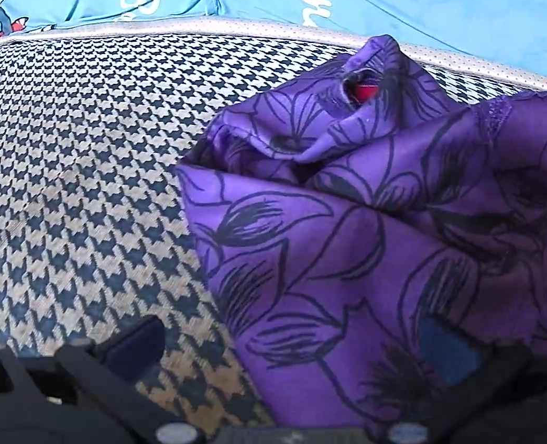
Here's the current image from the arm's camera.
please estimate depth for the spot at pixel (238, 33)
481 mm.
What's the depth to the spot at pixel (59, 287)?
212 mm.
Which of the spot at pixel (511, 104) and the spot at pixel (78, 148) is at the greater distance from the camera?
The spot at pixel (78, 148).
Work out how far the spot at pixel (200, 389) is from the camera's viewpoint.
169 mm.
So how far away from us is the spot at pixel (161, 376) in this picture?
173 mm.
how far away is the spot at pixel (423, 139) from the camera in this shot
199 mm.
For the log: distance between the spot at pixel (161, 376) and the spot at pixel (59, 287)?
92 mm.
